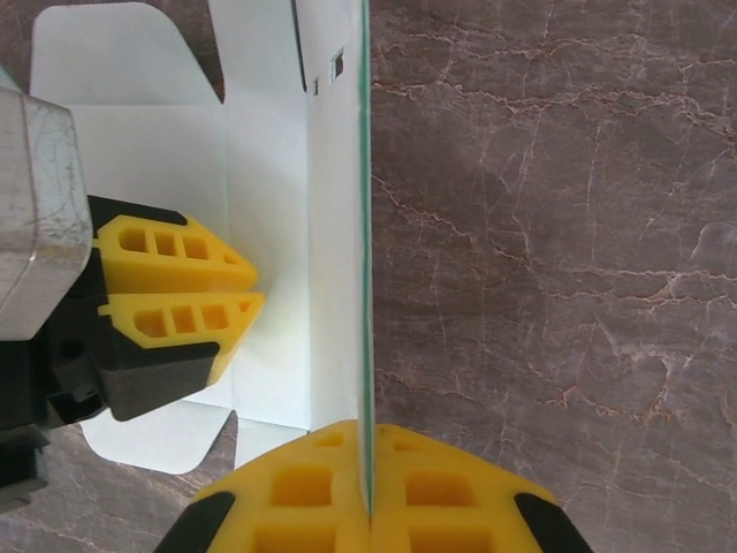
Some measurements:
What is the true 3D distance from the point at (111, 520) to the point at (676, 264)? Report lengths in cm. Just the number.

30.7

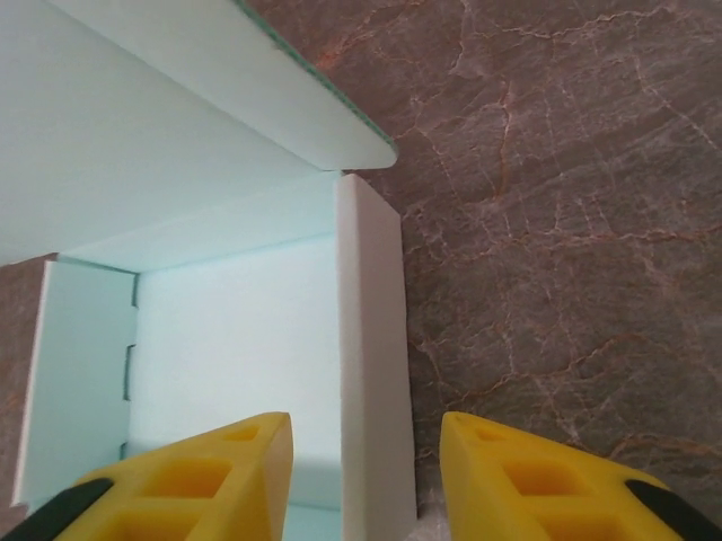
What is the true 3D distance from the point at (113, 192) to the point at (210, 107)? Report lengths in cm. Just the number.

5.6

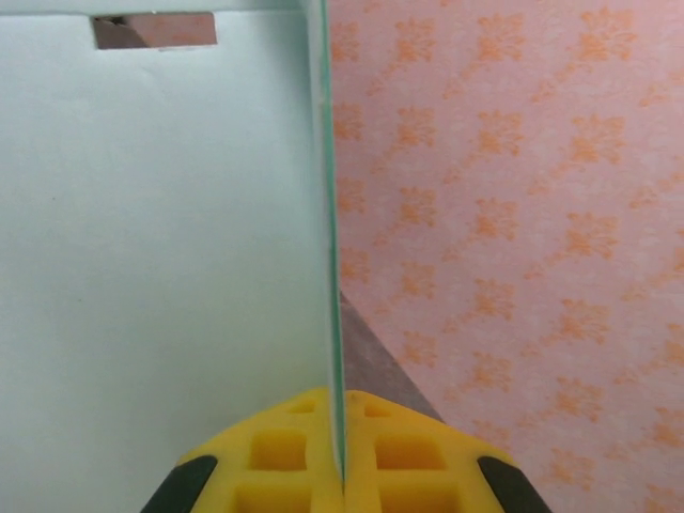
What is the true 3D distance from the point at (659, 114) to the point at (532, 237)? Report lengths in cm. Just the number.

15.8

